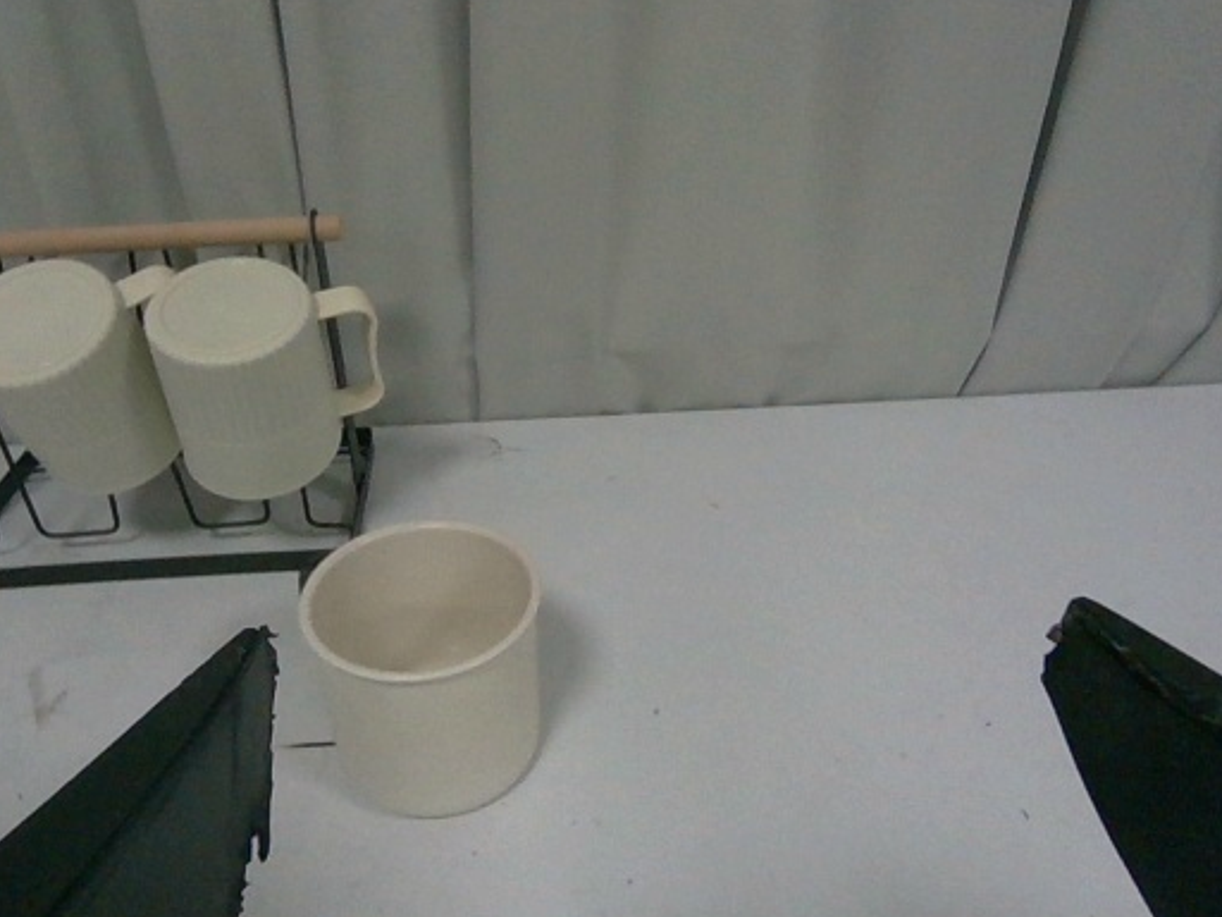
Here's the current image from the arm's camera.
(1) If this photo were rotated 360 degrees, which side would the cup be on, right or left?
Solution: left
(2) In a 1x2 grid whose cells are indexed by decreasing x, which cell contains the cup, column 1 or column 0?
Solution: column 1
